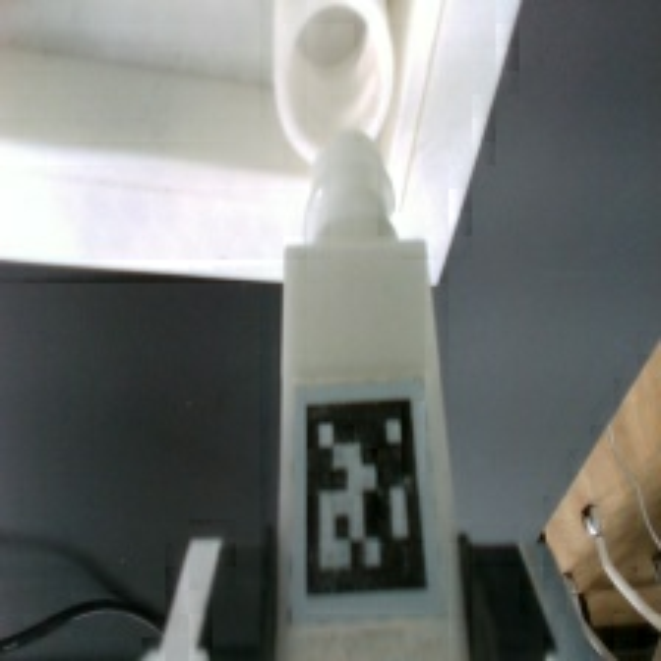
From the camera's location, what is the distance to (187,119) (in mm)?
142

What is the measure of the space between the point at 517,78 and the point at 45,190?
153 mm

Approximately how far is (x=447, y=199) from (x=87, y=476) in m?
0.205

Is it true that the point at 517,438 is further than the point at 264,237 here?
Yes

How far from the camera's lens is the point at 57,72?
0.140 metres

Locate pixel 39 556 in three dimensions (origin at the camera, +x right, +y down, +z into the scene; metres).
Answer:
(-0.176, 0.077, 0.278)

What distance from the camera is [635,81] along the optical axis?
0.171 metres

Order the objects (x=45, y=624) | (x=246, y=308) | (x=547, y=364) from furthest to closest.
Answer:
(x=45, y=624) > (x=547, y=364) > (x=246, y=308)

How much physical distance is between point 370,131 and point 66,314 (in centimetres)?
13.8

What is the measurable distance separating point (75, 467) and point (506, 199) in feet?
0.732

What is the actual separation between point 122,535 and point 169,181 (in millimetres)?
187

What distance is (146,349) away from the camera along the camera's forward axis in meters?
0.209

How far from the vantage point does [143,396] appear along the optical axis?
0.223 meters

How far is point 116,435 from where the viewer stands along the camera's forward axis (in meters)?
0.234

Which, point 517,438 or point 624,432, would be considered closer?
point 517,438

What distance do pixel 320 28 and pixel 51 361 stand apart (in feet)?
0.494

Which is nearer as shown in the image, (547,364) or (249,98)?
(249,98)

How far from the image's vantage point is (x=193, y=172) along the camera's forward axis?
136mm

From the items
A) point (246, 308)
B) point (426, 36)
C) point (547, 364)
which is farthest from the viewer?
point (547, 364)

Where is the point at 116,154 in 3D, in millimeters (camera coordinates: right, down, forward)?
(-62, -27, 132)

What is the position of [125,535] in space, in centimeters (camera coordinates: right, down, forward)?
(-12.5, 7.0, 27.8)

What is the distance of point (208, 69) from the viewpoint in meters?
0.150

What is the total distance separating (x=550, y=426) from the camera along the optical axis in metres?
0.270
